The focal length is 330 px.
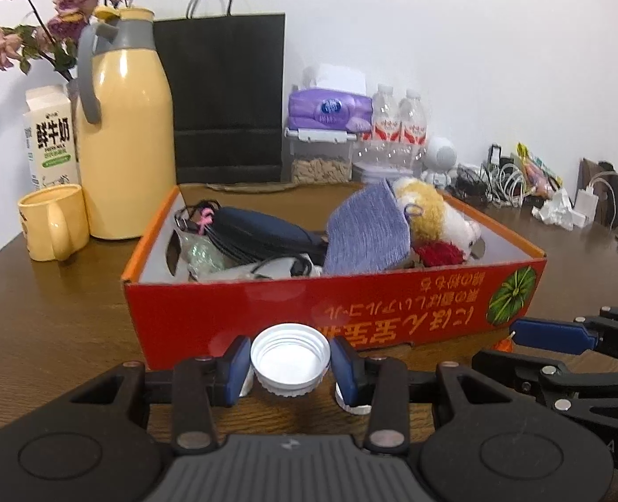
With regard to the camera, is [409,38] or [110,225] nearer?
[110,225]

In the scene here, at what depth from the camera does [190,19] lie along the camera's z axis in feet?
1.351

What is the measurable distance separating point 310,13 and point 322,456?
2.287 ft

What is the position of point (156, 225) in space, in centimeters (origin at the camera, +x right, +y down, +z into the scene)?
(-12.1, -2.1, 24.3)

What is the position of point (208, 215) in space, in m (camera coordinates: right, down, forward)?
(-0.095, -0.034, 0.302)

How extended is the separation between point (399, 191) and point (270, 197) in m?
0.160

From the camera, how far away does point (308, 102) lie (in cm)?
49.0

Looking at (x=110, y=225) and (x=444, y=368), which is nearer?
(x=444, y=368)

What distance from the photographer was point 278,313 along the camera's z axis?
18.9cm

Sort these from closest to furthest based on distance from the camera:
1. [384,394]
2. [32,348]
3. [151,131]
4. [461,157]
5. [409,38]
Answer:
[384,394]
[32,348]
[151,131]
[409,38]
[461,157]

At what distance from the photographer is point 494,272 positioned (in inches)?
8.61

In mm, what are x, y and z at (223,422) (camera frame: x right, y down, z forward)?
(-48, 98, 166)

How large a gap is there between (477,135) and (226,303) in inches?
31.10

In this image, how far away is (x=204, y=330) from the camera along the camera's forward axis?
183 mm

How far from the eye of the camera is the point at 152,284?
164 mm

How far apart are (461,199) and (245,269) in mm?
614

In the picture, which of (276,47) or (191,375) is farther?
(276,47)

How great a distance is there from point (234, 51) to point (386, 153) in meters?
0.355

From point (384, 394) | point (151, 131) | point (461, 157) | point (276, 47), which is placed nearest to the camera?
point (384, 394)

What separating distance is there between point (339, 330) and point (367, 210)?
0.101 m

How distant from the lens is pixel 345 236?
28.4cm

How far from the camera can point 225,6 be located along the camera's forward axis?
48.9 cm

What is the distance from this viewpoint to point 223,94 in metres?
0.474
